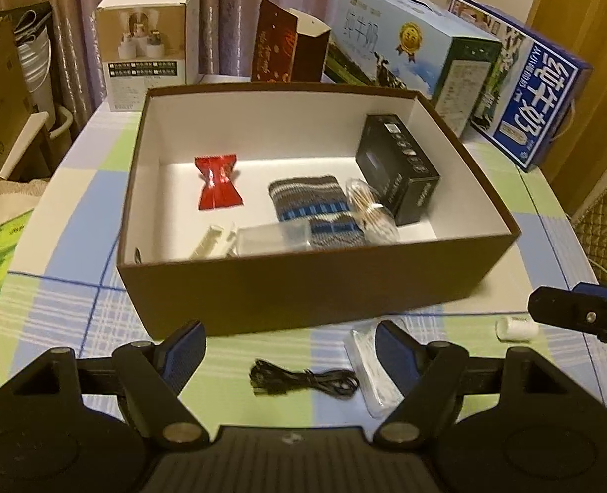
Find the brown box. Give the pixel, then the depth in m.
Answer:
(302,289), 0.289 m

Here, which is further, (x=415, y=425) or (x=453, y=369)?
(x=453, y=369)

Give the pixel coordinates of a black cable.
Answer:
[304,378]

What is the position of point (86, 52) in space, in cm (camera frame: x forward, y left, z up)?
(118.7, 89.4, 80.0)

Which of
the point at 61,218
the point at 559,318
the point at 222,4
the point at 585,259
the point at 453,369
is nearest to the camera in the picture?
the point at 453,369

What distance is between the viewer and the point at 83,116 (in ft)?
4.511

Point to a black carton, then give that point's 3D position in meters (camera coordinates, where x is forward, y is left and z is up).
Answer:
(398, 167), at (0.403, -0.108, 0.089)

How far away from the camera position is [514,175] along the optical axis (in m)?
0.563

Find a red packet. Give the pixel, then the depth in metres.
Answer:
(218, 182), 0.414 metres

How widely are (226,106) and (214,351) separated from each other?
0.274 m

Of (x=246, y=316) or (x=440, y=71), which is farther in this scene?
(x=440, y=71)

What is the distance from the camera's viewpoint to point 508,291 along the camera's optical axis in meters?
0.409

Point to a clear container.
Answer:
(274, 239)

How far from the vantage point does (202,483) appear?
0.156 ft

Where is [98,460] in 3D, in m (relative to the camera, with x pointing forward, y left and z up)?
(0.047, 0.034, -0.036)

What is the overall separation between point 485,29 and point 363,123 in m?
0.335

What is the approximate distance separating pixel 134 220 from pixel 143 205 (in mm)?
48

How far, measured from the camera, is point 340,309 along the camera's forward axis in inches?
13.20

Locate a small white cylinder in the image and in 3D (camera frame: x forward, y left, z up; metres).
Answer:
(516, 329), at (0.351, -0.234, -0.092)

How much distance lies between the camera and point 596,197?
0.789 m

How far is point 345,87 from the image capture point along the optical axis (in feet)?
1.384

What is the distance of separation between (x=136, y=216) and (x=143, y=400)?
25.3cm

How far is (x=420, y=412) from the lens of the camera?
6.8 centimetres
